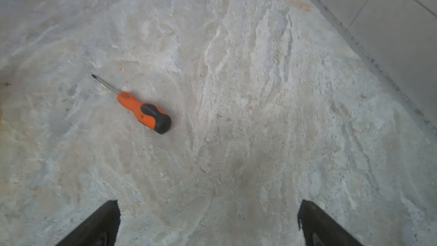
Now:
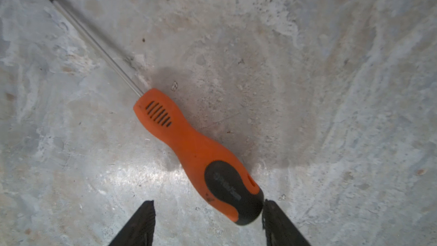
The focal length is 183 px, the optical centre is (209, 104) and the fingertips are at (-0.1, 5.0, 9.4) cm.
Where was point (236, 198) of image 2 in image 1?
[154, 114]
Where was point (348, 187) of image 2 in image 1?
[221, 121]
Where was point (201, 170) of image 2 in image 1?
[139, 106]
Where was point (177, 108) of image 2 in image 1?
[136, 97]
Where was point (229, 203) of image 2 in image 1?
[150, 115]
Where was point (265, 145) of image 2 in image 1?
[176, 109]
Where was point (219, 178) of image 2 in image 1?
[146, 107]
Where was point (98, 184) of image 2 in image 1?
[92, 145]
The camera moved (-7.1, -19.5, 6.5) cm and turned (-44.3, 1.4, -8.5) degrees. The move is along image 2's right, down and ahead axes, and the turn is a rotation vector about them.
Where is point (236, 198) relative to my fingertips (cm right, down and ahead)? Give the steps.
In image 1: (154, 114)
Lens distortion: small
With the camera's turn undone = (154, 114) rotated by (44.3, -1.4, 8.5) degrees = (141, -70)
Disparity in y = -70 - 198 = -268 px
Pixels from centre = -70 - 104 = -174 px
Depth = (focal length · move down - pixels from centre · move ahead) / disparity = (183 · (-19.5) - (-174) · 6.5) / (-268) = (-3568.5 - (-1131)) / (-268) = -2437.5 / (-268) = 9.1 cm
Right of the camera ≈ 1.4 cm
Down from the camera ≈ 4.4 cm
From the fingertips = (right, down, depth) - fingertips = (1.4, 4.4, 9.1) - (-0.1, 5.0, 9.4) = (1.5, -0.6, -0.3) cm
Would closing now pinch that exact spot? yes
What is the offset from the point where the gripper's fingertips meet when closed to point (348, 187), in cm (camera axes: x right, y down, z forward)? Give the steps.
In image 1: (221, 121)
Lens distortion: small
With the camera's turn undone = (221, 121) rotated by (44.3, -1.4, 8.5) degrees = (229, -41)
Disparity in y = -41 - 187 = -228 px
Pixels from centre = -41 - 104 = -145 px
Depth = (focal length · move down - pixels from centre · move ahead) / disparity = (183 · (-19.5) - (-145) · 6.5) / (-228) = (-3568.5 - (-942.5)) / (-228) = -2626 / (-228) = 11.5 cm
Right of the camera ≈ 8.8 cm
Down from the camera ≈ 4.9 cm
From the fingertips = (right, down, depth) - fingertips = (8.8, 4.9, 11.5) - (-0.1, 5.0, 9.4) = (8.9, -0.1, 2.1) cm
Would closing now pinch that exact spot? no
